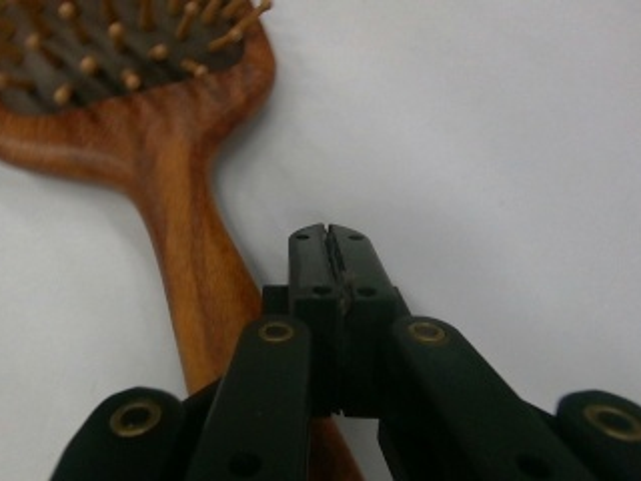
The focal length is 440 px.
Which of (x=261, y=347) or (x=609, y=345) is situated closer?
(x=261, y=347)

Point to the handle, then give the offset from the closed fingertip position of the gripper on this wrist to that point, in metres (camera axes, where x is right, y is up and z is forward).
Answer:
[193,271], offset (-0.023, 0.001, -0.032)

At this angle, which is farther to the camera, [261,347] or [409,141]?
[409,141]

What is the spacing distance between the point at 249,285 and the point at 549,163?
0.115 m

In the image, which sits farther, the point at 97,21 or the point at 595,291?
the point at 595,291

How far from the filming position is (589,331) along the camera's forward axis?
129 mm

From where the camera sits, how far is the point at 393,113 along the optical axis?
0.143m

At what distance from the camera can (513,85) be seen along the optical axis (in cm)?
15.9

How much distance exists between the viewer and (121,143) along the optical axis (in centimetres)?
9.0

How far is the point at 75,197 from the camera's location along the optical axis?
10.9 centimetres

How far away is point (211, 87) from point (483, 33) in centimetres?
11.8

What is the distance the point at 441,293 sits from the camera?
0.405ft

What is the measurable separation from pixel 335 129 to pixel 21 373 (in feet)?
0.347

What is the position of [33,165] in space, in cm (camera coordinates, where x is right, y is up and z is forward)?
(-6.8, 1.8, 9.7)

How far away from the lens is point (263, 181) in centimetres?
12.3

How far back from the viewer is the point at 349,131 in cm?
13.6

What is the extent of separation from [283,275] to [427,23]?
0.368 feet

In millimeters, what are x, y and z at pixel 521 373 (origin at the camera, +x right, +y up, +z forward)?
(53, -35, 120)
